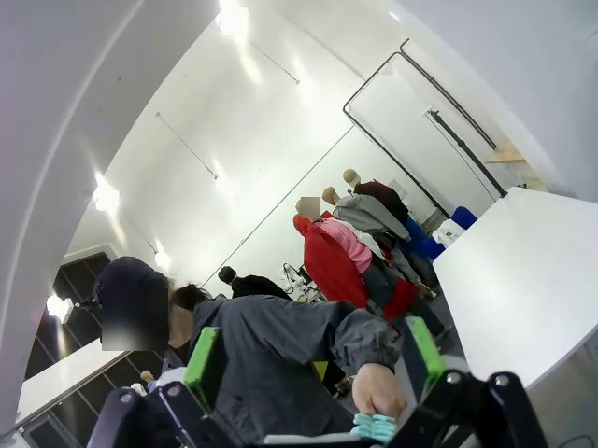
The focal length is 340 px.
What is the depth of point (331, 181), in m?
5.27
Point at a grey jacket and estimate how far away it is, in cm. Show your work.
Location: (362, 210)
Opposite edges: (340, 199), (409, 237)
Size in the image = sqrt((409 - 340)^2 + (237 - 199)^2) = 79 px
Actual size: about 79.0 cm
Distance from the camera = focal length * actual size / size in the image = 340 * 79.0 / 79 = 340.0 cm
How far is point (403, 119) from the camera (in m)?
3.29
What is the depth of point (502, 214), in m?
1.28
